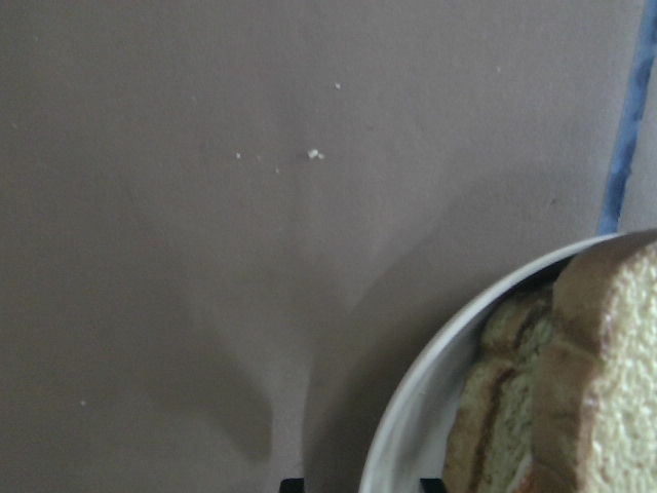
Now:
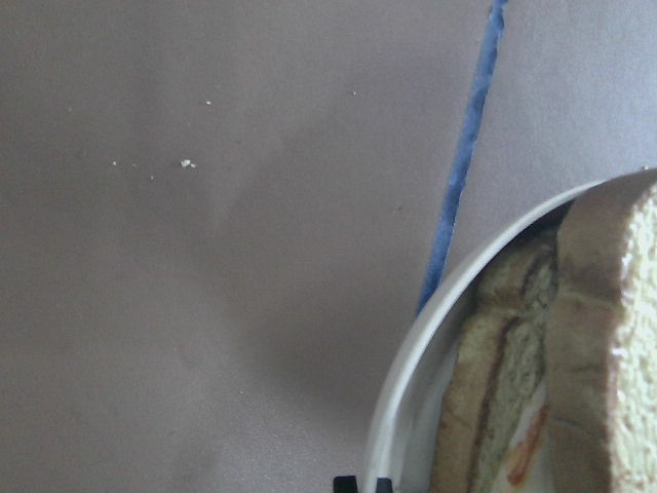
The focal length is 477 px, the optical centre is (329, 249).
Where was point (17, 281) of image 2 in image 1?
[137, 288]
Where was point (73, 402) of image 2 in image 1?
[191, 428]
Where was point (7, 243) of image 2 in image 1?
[127, 246]
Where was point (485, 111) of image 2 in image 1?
[650, 85]
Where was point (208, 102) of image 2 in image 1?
[338, 85]
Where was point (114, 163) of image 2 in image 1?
[237, 156]
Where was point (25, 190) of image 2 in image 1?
[146, 187]
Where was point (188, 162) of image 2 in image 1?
[316, 153]
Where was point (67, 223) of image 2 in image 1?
[188, 223]
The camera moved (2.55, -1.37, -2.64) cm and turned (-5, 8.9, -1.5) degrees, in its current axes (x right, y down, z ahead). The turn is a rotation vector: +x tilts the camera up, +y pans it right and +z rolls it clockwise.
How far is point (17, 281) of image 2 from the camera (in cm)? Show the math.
Match in image 1: (137, 288)
Lens distortion: small
Corrected for the turn = (137, 288) rotated by (5, -8.9, 1.5) degrees = (45, 241)
Shift in y = 241 − 281 = -40 px
Pixels from centre = 241 − 249 = -8 px
Depth = (focal length × move down − pixels from centre × move ahead) / shift = (477 × (-1.37) − (-8) × (-2.64)) / (-40) = (-653.49 − 21.12) / (-40) = -674.61 / (-40) = 16.9 cm
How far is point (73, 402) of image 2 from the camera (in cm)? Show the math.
Match in image 1: (191, 428)
Lens distortion: small
Corrected for the turn = (191, 428) rotated by (5, -8.9, 1.5) degrees = (107, 386)
Shift in x = 107 − 73 = 34 px
Pixels from centre = 107 − 329 = -222 px
Depth = (focal length × move right − pixels from centre × move ahead) / shift = (477 × 2.55 − (-222) × (-2.64)) / 34 = (1216.35 − 586.08) / 34 = 630.27 / 34 = 18.5 cm
